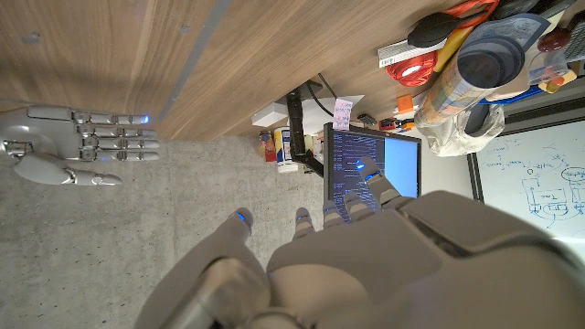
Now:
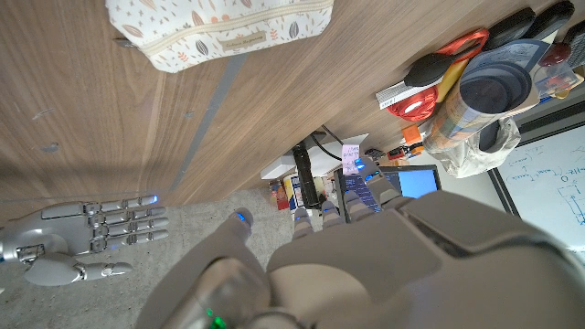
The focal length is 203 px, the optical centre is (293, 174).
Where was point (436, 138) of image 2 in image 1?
[427, 111]
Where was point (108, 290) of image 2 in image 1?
[93, 207]
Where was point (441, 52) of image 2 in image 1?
[449, 13]
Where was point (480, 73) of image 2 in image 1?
[481, 46]
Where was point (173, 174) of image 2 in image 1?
[162, 99]
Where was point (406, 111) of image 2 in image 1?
[403, 75]
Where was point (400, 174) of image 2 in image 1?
[387, 140]
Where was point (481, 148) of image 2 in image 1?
[466, 131]
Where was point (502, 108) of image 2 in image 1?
[492, 85]
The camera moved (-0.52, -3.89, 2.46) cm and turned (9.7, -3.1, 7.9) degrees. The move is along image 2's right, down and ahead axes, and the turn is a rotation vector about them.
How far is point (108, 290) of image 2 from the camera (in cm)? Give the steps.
Same point in image 1: (93, 207)
Lens distortion: small, but non-square pixels can throw off triangulation
Estimated depth ≈ 68.0 cm
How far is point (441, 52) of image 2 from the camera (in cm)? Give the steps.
Same point in image 1: (449, 13)
Lens distortion: small, but non-square pixels can throw off triangulation
Estimated depth ≈ 41.5 cm
